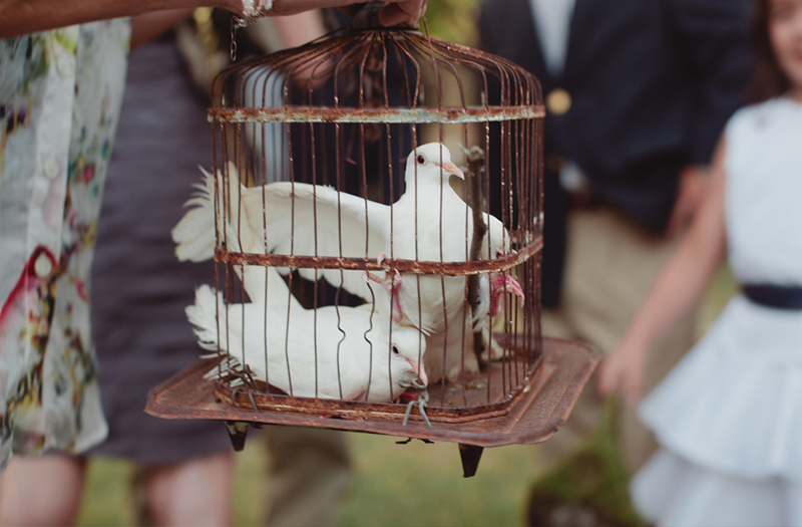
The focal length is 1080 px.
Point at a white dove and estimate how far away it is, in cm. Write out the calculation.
Pixel: (381, 236)
Opposite edges: (194, 203), (519, 290)
Span in pixels = sqrt((519 - 194)**2 + (290 - 203)**2) = 336 px
Physical span ~ 29.5 cm
Depth = focal length * physical span / span in pixels = 1080 * 29.5 / 336 = 94.8 cm
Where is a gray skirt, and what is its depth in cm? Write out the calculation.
Pixel: (149, 260)
Opposite edges: (143, 462), (155, 43)
Span in pixels = sqrt((155 - 143)**2 + (462 - 43)**2) = 419 px
Physical span ~ 50.3 cm
Depth = focal length * physical span / span in pixels = 1080 * 50.3 / 419 = 129.7 cm
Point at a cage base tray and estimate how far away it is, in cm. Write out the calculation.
Pixel: (490, 431)
Opposite edges: (145, 411), (578, 394)
Span in pixels = sqrt((578 - 145)**2 + (411 - 394)**2) = 433 px
Physical span ~ 37.6 cm
Depth = focal length * physical span / span in pixels = 1080 * 37.6 / 433 = 93.8 cm
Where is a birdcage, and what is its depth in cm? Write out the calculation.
Pixel: (376, 248)
Opposite edges: (352, 23), (400, 433)
Span in pixels = sqrt((400 - 352)**2 + (433 - 23)**2) = 413 px
Physical span ~ 36.9 cm
Depth = focal length * physical span / span in pixels = 1080 * 36.9 / 413 = 96.5 cm
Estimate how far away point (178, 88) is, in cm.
129.8
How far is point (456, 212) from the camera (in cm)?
93.4
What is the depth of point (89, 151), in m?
1.081
